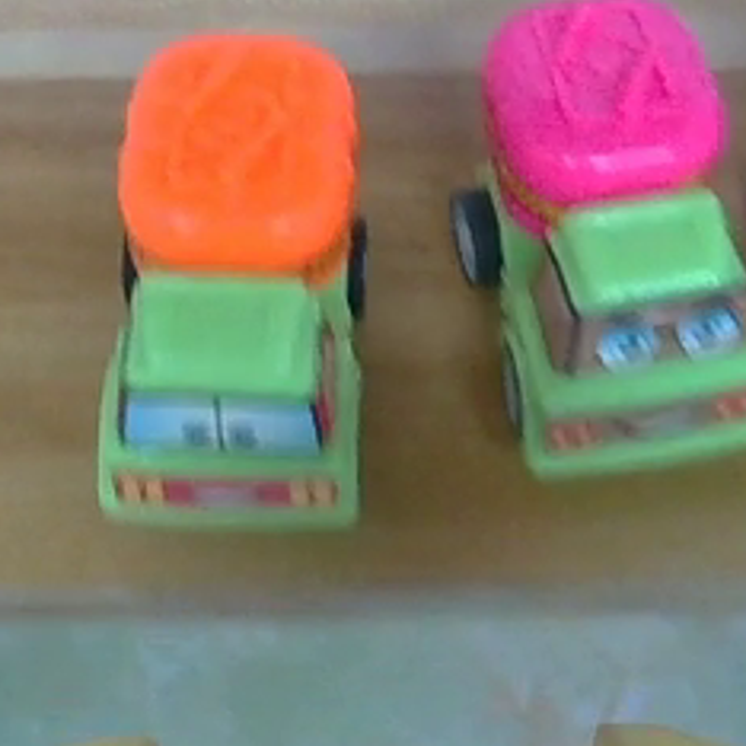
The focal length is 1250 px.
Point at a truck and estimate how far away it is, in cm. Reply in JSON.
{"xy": [231, 400], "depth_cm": 12.8}
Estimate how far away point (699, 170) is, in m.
0.135
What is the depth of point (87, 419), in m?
0.155
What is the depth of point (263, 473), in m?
0.137
